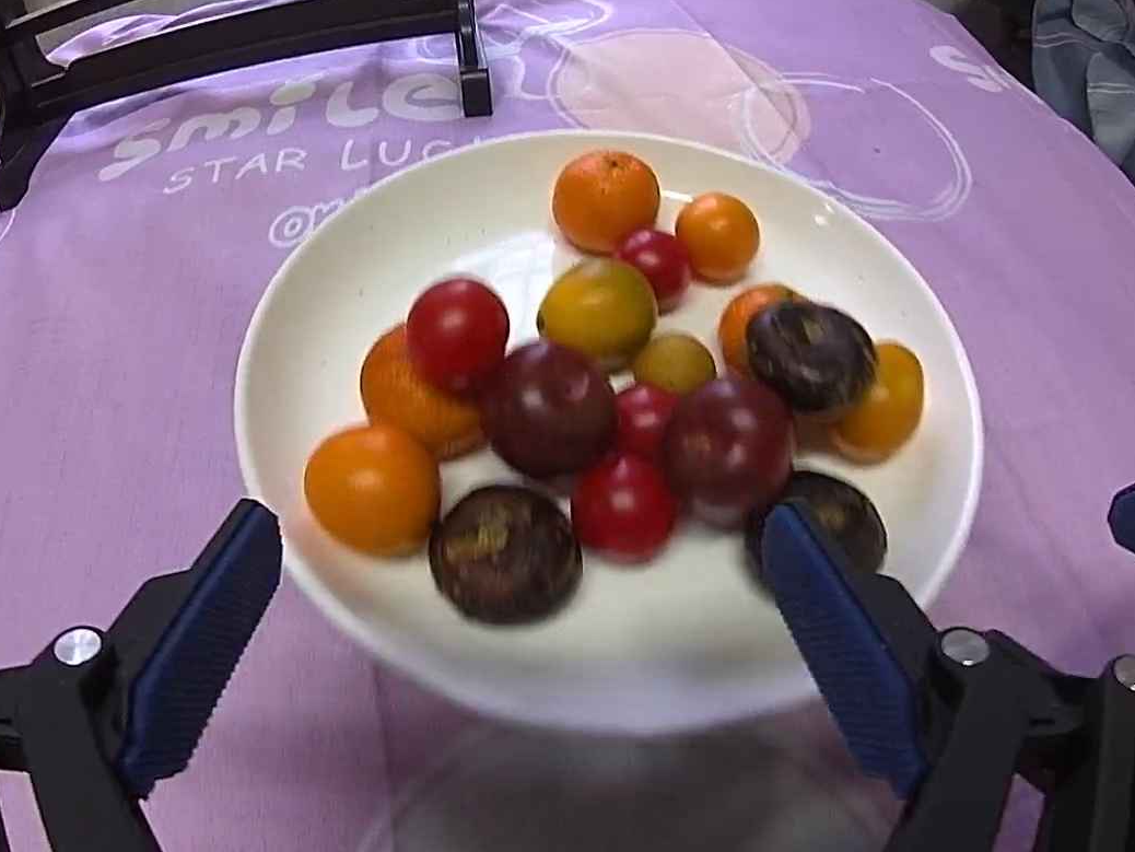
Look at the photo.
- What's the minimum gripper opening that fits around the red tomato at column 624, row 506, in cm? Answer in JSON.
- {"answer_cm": 3.0}
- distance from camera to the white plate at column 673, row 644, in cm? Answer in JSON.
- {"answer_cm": 17.2}
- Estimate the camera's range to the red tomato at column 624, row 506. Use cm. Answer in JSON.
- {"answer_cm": 17.7}
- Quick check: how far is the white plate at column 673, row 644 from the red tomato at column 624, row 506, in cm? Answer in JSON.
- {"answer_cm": 4.4}
